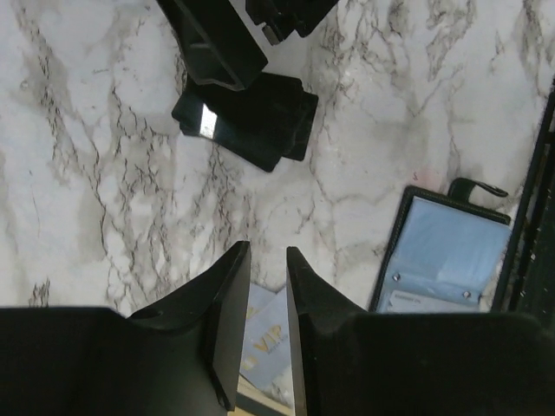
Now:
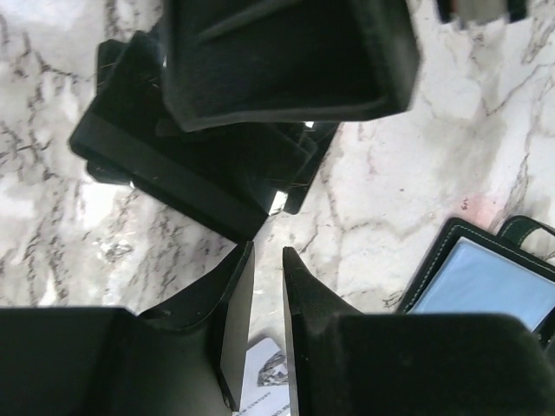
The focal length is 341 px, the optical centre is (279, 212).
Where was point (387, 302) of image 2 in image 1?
[375, 251]
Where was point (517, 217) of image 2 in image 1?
[458, 179]
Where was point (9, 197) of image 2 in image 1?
[138, 203]
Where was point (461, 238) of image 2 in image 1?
[419, 199]
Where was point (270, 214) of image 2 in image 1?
[282, 197]
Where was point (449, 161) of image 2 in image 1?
[395, 149]
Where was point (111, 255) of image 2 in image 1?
[192, 232]
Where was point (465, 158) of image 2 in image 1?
[406, 145]
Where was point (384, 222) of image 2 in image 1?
[359, 194]
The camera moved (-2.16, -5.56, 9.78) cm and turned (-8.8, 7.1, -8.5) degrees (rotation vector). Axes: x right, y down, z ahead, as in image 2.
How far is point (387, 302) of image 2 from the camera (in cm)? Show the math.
Match in image 1: (375, 251)
Lens distortion: small
Corrected for the turn = (375, 251) rotated by (8.8, -7.1, 8.5) degrees = (327, 208)
Shift in y = 208 - 302 = -94 px
Pixels from centre = 208 - 212 = -4 px
Depth = (focal length * move down - pixels from centre * move ahead) / shift = (341 * (-5.56) - (-4) * 9.78) / (-94) = (-1895.96 - (-39.12)) / (-94) = -1856.84 / (-94) = 19.8 cm
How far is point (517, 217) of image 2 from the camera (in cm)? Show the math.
Match in image 1: (458, 179)
Lens distortion: small
Corrected for the turn = (458, 179) rotated by (8.8, -7.1, 8.5) degrees = (417, 152)
Shift in x = 417 - 517 = -100 px
Pixels from centre = 417 - 279 = 138 px
Depth = (focal length * move right - pixels from centre * move ahead) / shift = (341 * (-2.16) - 138 * 9.78) / (-100) = (-736.56 - 1349.64) / (-100) = -2086.2 / (-100) = 20.9 cm
